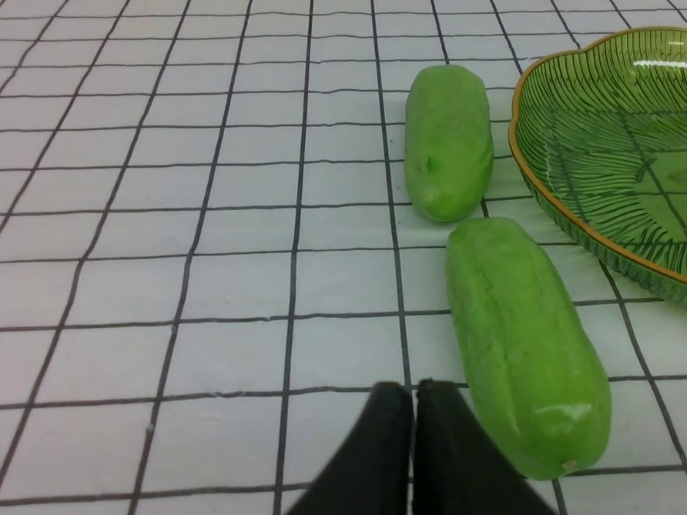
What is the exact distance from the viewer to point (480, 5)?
54.3 centimetres

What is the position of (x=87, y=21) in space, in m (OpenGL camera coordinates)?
(-0.185, 0.171, -0.526)

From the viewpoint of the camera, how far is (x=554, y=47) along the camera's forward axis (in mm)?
487

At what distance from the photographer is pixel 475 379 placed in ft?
0.754

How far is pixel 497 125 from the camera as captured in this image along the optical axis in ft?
1.348

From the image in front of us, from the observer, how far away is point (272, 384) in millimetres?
272

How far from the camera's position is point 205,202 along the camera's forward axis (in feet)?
1.178

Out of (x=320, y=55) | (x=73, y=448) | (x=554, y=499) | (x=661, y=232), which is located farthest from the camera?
(x=320, y=55)

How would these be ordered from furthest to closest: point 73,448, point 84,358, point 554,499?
point 84,358, point 73,448, point 554,499

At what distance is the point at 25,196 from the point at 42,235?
36mm

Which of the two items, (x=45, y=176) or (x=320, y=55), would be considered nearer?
(x=45, y=176)

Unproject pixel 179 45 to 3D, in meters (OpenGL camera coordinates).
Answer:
(-0.113, 0.147, -0.495)

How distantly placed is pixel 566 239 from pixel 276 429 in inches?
6.53

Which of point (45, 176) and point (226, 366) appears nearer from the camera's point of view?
point (226, 366)

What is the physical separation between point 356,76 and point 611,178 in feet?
0.595

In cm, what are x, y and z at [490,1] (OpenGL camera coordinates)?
(11.7, 20.4, -54.9)

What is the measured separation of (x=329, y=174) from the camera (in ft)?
1.229

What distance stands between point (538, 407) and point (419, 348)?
0.251ft

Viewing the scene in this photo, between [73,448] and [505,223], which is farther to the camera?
[505,223]

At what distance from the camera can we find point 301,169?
379 mm

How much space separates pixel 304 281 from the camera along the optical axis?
0.314m

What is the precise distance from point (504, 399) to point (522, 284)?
4.9 cm

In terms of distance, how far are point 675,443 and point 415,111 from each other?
208mm
